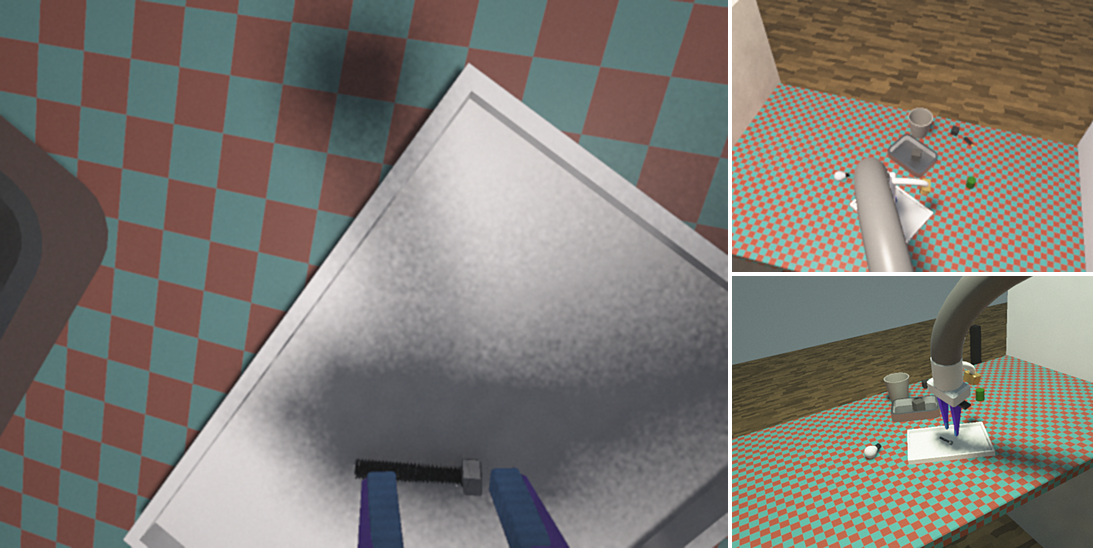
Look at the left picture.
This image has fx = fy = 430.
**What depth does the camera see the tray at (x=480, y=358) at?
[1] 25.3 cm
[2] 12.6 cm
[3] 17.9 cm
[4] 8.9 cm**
2

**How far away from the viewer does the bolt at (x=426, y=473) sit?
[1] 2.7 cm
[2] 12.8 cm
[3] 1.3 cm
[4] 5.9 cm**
2

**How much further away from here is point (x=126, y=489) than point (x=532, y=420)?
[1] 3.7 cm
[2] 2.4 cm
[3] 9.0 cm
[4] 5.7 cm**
1

